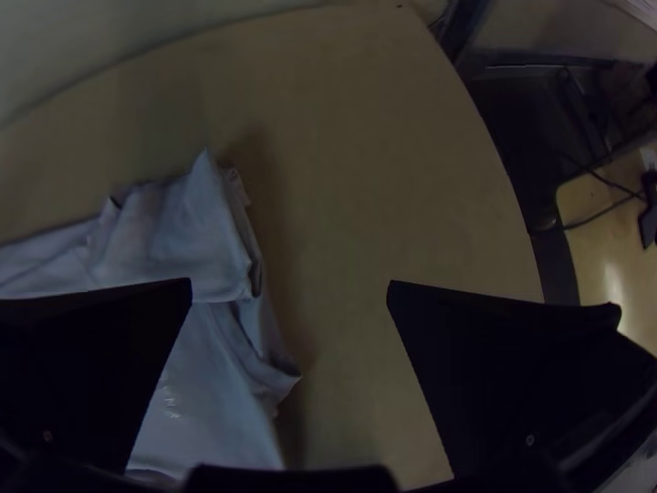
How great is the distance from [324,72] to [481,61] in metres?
0.488

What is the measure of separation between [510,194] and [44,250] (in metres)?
0.581

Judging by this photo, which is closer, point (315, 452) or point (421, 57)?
point (315, 452)

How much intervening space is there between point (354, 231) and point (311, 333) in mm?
109

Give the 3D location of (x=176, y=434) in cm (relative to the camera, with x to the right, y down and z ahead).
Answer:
(-15.3, 20.9, 26.5)

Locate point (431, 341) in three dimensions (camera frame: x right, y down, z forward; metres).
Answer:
(0.030, 0.028, 0.086)

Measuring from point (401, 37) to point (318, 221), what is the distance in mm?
287

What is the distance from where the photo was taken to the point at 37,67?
254mm

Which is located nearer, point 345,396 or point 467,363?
point 467,363

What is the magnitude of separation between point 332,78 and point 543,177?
0.503 meters

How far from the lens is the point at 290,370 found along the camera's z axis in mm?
279

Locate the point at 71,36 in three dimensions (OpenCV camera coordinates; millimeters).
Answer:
(-348, -281, 246)

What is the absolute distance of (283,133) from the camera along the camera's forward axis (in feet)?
1.057

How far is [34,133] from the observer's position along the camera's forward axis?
0.298 meters

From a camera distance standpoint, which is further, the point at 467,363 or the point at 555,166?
the point at 555,166

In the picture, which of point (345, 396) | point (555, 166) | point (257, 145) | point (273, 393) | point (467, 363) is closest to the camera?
point (467, 363)

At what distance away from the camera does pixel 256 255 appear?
11.06 inches

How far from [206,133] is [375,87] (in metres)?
0.207

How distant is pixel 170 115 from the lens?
31.6 cm

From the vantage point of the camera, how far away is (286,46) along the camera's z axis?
1.119 feet

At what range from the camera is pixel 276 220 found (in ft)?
1.012

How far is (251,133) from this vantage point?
12.59 inches

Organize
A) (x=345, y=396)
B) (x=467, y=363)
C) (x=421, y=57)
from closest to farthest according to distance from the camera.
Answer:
(x=467, y=363) → (x=345, y=396) → (x=421, y=57)
